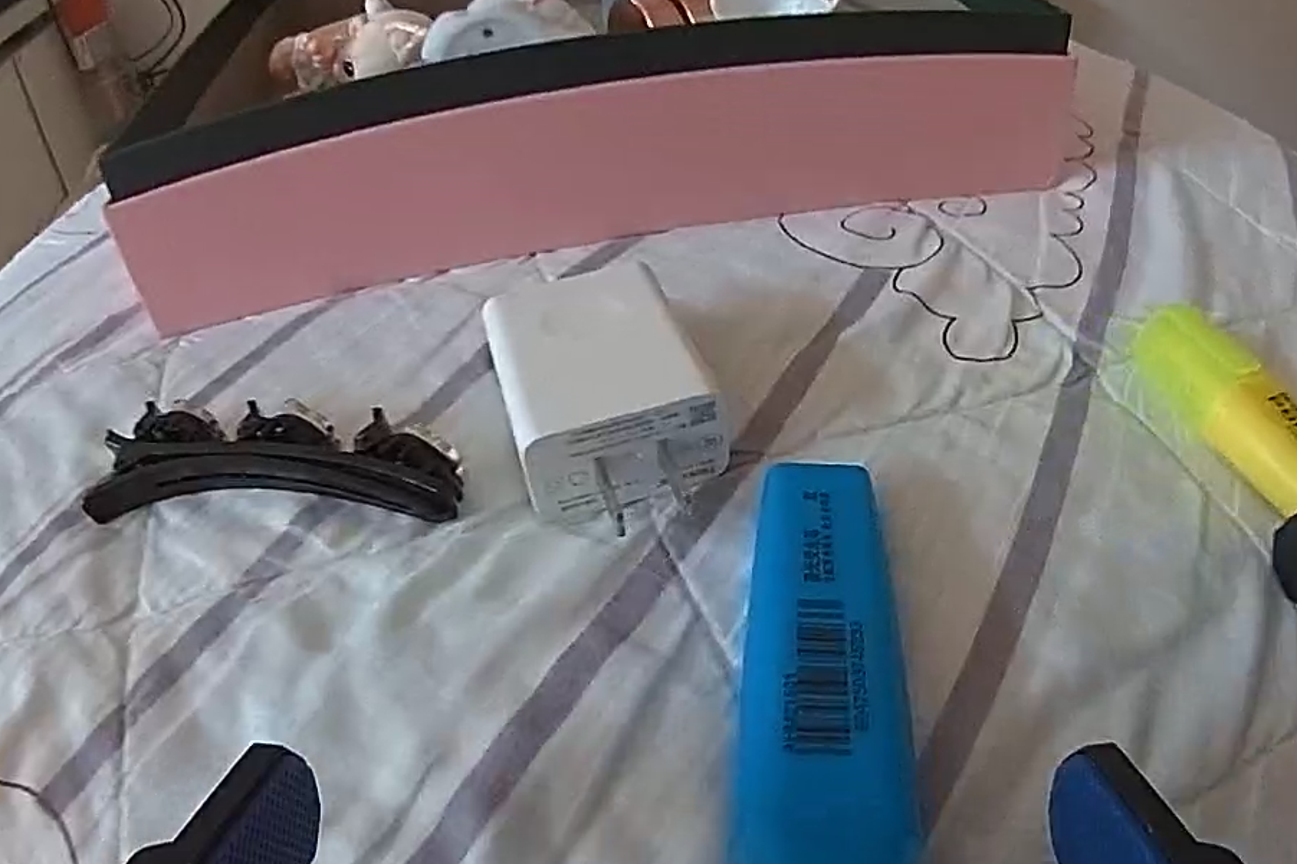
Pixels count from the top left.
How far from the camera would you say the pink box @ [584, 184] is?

Roughly 9.0 inches.

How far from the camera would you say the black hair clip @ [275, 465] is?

Roughly 6.8 inches.

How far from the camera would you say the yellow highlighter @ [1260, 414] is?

Roughly 6.2 inches.

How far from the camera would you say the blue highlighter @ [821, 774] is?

Roughly 4.6 inches.

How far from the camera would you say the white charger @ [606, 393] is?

Roughly 6.5 inches.

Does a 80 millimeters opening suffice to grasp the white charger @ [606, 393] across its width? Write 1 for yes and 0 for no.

1

